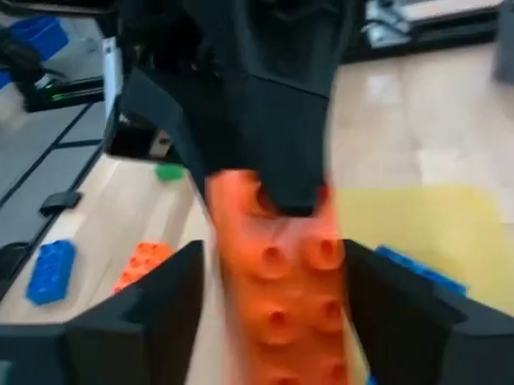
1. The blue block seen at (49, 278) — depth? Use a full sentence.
From the lens, the blue block seen at (49, 278) is about 333 mm away.
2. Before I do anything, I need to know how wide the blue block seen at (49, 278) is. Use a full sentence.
To fit around the blue block seen at (49, 278), the fingers should spread 36 mm.
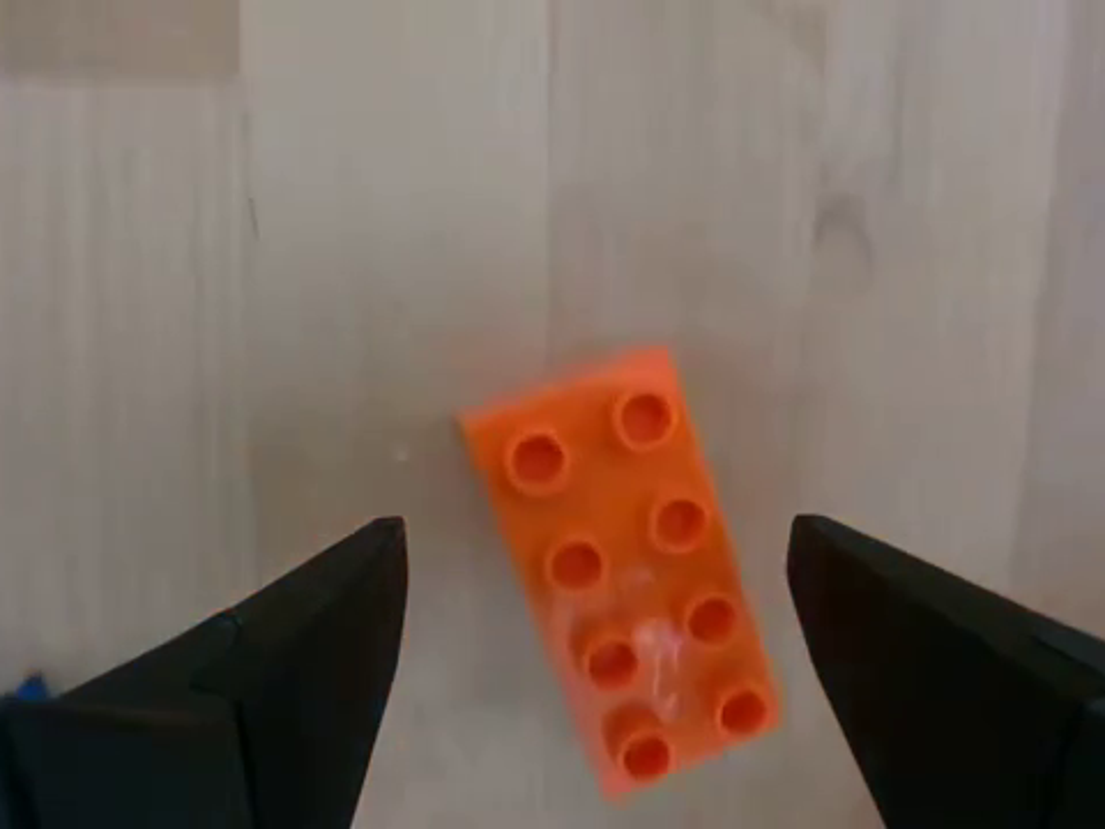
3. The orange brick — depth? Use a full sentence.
From the lens, the orange brick is about 103 mm away.
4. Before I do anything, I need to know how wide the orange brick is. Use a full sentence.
To fit around the orange brick, the fingers should spread 30 mm.
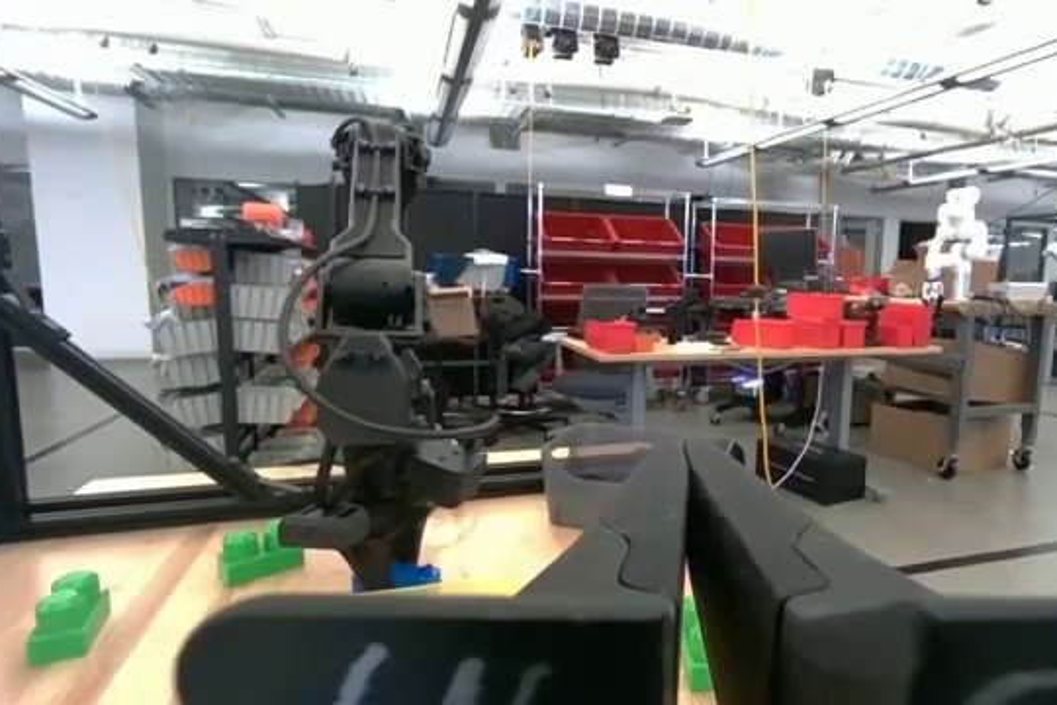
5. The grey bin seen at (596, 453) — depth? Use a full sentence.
From the lens, the grey bin seen at (596, 453) is about 780 mm away.
